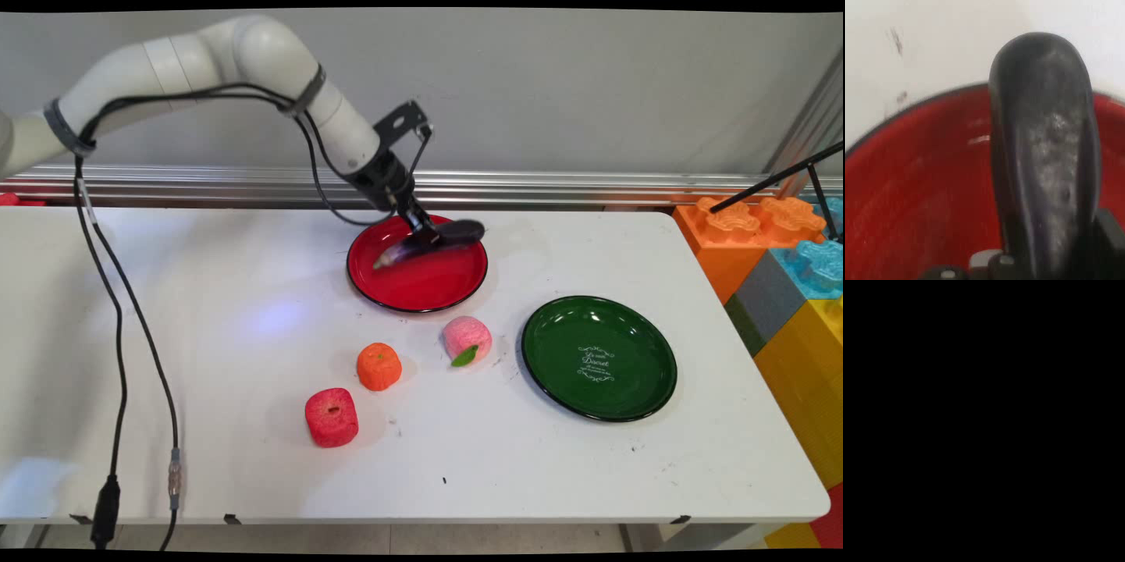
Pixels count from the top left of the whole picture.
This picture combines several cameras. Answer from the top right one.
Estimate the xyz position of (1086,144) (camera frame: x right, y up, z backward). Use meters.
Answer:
(0.033, -0.002, -0.171)

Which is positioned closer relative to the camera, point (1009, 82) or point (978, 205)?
point (1009, 82)

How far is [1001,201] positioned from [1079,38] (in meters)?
0.173

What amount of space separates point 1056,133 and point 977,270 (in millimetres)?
50

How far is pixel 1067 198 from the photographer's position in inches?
6.48

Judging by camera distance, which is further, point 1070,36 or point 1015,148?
point 1070,36

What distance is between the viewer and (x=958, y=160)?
283 millimetres

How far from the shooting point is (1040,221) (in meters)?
0.160

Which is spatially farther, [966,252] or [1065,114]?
[966,252]

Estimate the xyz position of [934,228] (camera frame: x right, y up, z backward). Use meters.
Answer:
(-0.026, -0.046, -0.274)

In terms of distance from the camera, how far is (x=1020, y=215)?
16.0 cm

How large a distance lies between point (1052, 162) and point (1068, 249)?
27mm

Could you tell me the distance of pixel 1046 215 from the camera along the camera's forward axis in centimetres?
16.1

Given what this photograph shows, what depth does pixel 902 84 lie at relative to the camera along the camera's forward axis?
0.296 m

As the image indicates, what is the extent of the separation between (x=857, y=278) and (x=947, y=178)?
0.068 m

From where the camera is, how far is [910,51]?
302 mm

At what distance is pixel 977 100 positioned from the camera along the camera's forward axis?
28.3cm
